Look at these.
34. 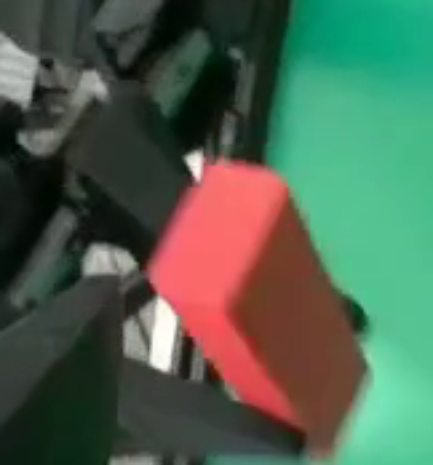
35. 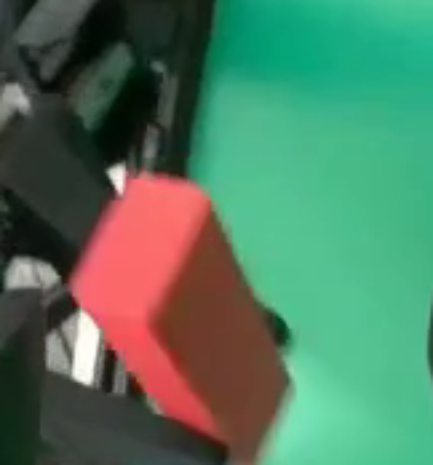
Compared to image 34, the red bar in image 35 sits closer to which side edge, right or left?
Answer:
left
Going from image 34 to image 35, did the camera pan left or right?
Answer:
right
